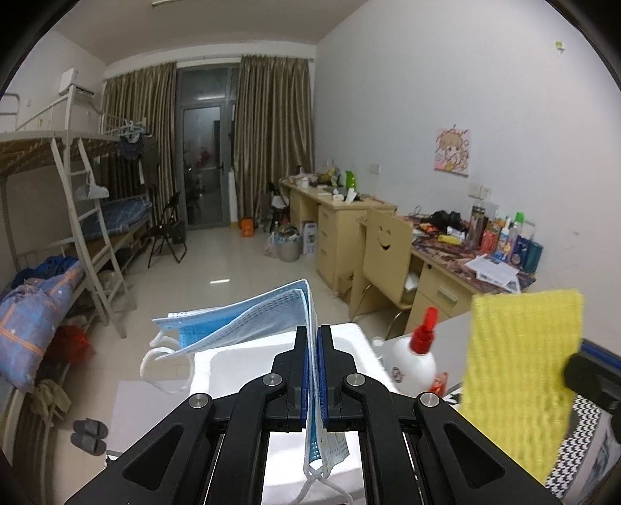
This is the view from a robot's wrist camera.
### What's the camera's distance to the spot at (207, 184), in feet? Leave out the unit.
10.6

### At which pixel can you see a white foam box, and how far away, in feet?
(248, 365), 0.8 feet

